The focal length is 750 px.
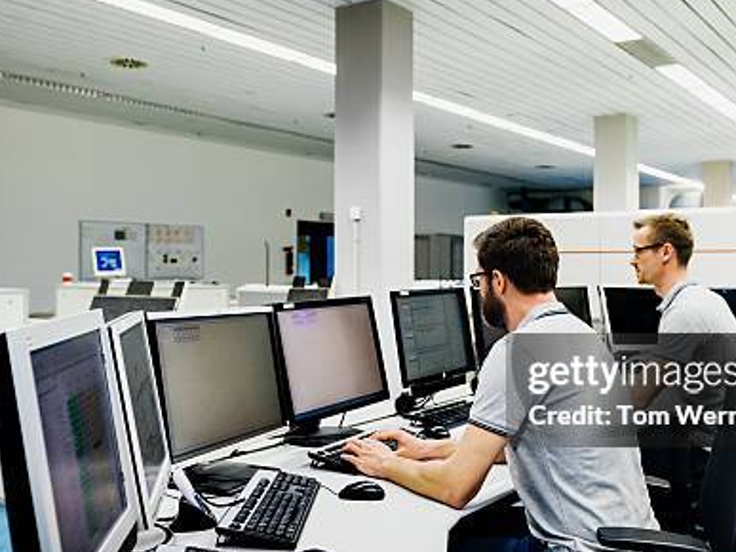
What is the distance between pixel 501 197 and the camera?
16306 mm

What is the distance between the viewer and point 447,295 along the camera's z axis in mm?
3162

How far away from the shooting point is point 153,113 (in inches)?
351

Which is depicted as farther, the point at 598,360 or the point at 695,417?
the point at 695,417

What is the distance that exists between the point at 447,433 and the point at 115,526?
1623mm

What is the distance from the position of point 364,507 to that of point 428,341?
46.6 inches

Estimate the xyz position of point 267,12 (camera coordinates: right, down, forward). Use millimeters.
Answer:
(-710, -1865, 5305)

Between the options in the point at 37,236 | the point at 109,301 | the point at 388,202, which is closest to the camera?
the point at 109,301

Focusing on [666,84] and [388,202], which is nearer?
[388,202]

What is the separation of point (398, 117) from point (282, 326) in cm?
318

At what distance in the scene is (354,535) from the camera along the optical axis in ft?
5.57

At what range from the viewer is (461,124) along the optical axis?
9125 millimetres

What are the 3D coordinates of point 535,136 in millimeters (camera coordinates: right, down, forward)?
(2223, -1855, 9819)

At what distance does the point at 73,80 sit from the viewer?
7.43 m

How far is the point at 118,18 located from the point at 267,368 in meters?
4.18

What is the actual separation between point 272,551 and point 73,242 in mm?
8141

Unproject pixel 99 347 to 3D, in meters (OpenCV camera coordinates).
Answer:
(-0.46, 0.12, 1.32)

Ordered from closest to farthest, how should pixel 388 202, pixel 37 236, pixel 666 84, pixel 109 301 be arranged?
1. pixel 109 301
2. pixel 388 202
3. pixel 666 84
4. pixel 37 236

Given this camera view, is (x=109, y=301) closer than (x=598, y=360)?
No

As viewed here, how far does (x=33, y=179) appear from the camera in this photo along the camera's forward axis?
339 inches

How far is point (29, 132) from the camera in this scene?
862 cm

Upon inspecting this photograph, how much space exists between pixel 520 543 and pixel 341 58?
158 inches

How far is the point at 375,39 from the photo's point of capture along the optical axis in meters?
5.04
